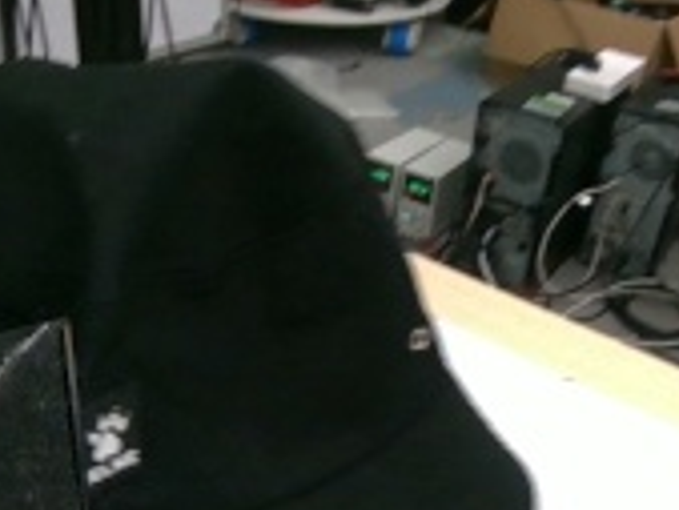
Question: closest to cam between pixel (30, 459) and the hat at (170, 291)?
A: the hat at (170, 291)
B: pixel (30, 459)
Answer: B

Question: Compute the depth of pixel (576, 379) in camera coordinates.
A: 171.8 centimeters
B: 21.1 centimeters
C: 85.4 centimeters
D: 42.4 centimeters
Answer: D

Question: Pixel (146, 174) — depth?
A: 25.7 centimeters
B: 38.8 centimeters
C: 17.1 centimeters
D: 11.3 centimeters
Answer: A

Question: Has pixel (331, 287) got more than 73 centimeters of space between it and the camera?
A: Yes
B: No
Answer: B

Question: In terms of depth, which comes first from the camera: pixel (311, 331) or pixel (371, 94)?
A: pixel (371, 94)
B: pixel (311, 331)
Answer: B

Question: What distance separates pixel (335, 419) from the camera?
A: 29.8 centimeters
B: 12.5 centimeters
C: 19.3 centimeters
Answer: A

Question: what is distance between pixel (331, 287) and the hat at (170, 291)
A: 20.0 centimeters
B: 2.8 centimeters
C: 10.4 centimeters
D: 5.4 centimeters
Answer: D

